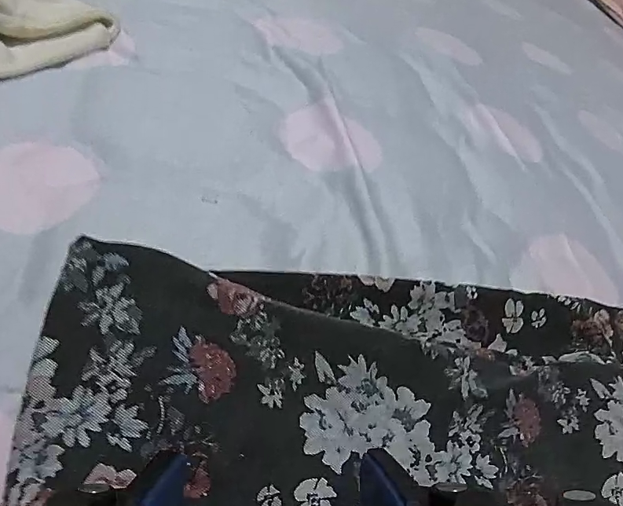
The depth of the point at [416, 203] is 35 cm.
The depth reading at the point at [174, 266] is 20 cm.
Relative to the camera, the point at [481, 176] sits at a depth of 40 cm.
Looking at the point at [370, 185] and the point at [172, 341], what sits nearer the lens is the point at [172, 341].
